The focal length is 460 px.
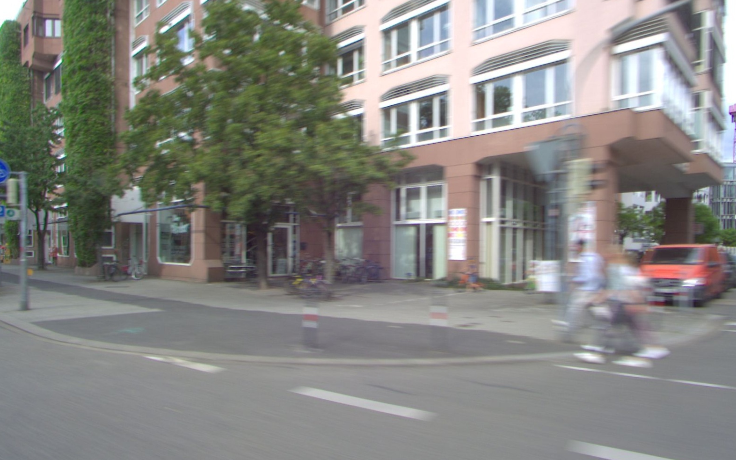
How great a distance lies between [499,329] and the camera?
8.85 metres

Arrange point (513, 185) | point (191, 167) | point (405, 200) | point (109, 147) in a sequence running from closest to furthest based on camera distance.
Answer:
point (191, 167) → point (513, 185) → point (405, 200) → point (109, 147)

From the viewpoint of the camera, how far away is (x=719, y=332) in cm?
903

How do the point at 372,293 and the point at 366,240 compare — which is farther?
the point at 366,240

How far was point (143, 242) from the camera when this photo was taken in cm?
2584

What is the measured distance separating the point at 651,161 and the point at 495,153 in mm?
6167

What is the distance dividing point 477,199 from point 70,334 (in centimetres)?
1438

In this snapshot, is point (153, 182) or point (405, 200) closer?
point (153, 182)

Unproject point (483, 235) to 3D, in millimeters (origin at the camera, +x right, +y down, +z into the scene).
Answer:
(4781, 223, 18772)

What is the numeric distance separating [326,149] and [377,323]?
6.01 meters

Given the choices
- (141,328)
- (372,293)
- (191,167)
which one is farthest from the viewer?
(372,293)

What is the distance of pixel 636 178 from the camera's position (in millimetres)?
21384

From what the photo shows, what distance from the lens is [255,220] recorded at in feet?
56.4

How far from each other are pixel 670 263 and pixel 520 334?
861 centimetres

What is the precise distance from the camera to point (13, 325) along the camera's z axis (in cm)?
945

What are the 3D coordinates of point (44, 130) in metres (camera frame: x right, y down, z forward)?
(-19.50, -5.73, 28.72)

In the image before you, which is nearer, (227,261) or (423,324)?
(423,324)

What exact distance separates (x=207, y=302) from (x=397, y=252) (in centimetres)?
1050

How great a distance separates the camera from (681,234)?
25.2 metres

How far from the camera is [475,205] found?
18.3 m

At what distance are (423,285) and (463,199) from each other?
378cm

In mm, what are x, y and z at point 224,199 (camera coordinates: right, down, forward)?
(-5352, -1079, 17443)

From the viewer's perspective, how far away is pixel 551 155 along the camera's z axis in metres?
8.31
